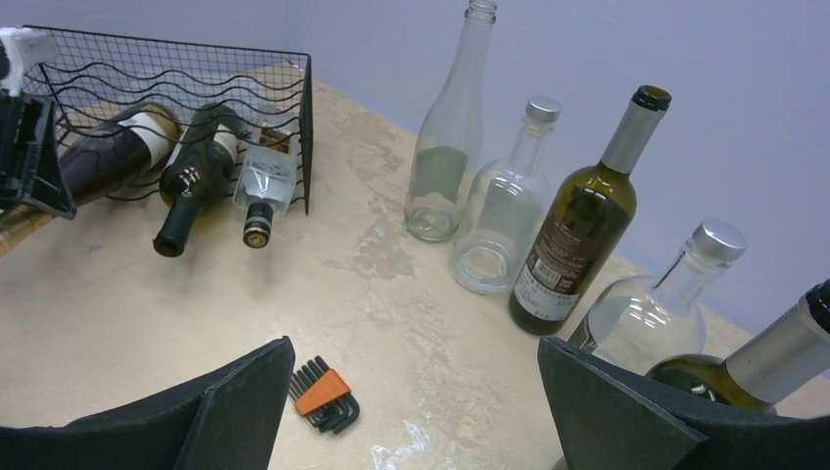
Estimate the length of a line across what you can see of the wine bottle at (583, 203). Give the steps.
True size ≈ 7.1 cm
Endpoints: (559, 188), (625, 228)
Apparent size = √((625 − 559)² + (228 − 188)²) = 77 px
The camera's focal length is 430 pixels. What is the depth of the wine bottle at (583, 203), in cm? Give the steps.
Distance from the camera = focal length × true size ÷ apparent size = 430 × 7.1 ÷ 77 = 39.6 cm
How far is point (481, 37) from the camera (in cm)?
43.3
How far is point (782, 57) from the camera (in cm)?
44.0
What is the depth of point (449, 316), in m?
0.51
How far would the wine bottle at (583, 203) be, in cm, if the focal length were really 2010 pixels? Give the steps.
Distance from the camera = focal length × true size ÷ apparent size = 2010 × 7.1 ÷ 77 = 185.3 cm
